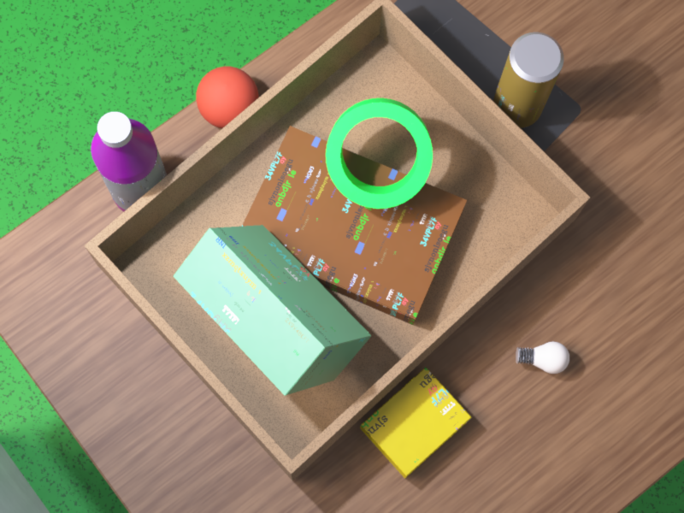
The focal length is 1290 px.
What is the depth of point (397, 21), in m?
1.330
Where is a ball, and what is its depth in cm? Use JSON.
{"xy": [225, 95], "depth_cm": 131.2}
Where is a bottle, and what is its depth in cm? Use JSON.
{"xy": [126, 158], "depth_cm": 120.3}
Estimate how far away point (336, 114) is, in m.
1.373
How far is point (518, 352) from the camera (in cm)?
128.9
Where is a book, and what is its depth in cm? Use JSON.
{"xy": [352, 233], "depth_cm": 130.8}
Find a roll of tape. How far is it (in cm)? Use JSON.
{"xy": [366, 191], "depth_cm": 127.3}
